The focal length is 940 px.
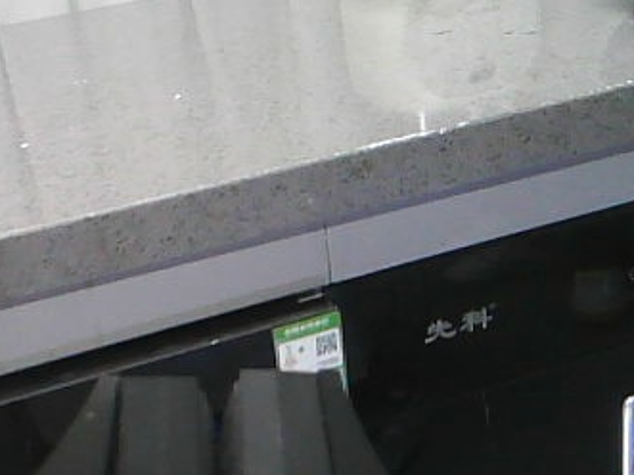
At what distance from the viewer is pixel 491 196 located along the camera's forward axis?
2.059 ft

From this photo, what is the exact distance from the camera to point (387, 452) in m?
0.68

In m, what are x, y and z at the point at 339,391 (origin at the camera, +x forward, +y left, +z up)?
(0.114, -0.003, -0.018)

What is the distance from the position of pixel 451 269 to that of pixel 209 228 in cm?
17.6

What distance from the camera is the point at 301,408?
0.357ft

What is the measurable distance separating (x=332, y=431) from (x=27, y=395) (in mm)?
480

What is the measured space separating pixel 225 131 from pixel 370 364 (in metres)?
0.18

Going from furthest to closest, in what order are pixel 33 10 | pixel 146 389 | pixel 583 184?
pixel 33 10
pixel 583 184
pixel 146 389

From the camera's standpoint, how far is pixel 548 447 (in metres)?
0.73

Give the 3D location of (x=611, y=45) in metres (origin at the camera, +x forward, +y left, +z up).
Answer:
(0.705, -0.209, 0.138)

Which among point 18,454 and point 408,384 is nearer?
point 18,454

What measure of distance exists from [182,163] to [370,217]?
4.80 inches

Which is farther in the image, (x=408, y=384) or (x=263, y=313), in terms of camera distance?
(x=408, y=384)

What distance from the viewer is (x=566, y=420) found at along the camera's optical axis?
28.63 inches

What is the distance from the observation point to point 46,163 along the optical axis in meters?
0.61

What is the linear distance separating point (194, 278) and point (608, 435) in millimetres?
358

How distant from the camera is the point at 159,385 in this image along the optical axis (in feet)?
0.37

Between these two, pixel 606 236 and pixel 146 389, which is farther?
pixel 606 236

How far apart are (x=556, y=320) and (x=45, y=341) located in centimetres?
35.4

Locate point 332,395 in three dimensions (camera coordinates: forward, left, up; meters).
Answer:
(0.113, -0.002, -0.018)

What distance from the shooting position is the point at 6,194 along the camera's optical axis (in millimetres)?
572

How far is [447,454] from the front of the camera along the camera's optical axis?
27.51 inches

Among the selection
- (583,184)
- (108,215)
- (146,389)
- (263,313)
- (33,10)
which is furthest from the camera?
(33,10)
